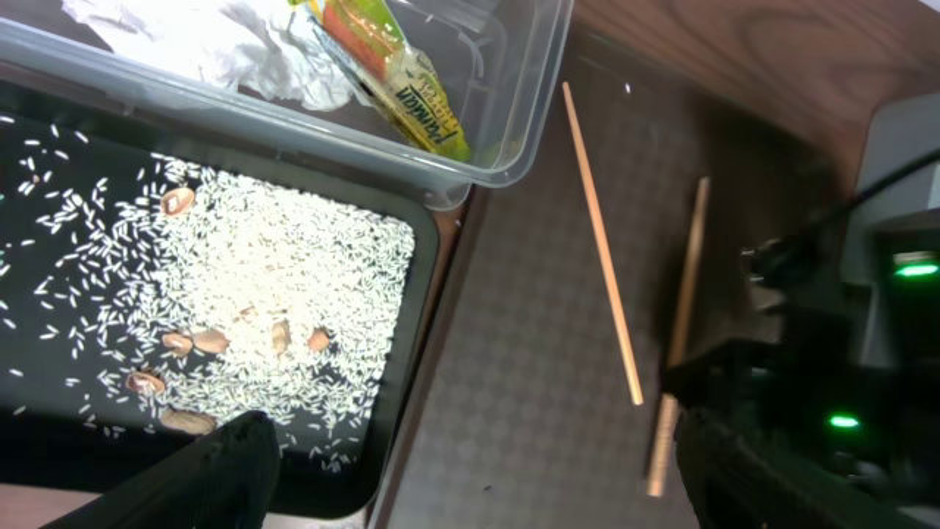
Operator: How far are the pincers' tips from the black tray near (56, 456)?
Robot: The black tray near (56, 456) lies roughly 0.286m from the fingertips.
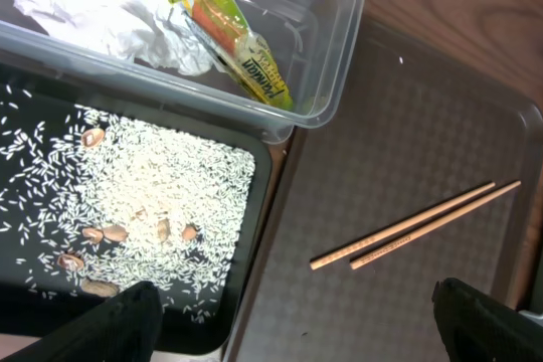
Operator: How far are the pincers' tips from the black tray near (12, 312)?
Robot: The black tray near (12, 312) lies roughly 0.285m from the fingertips.
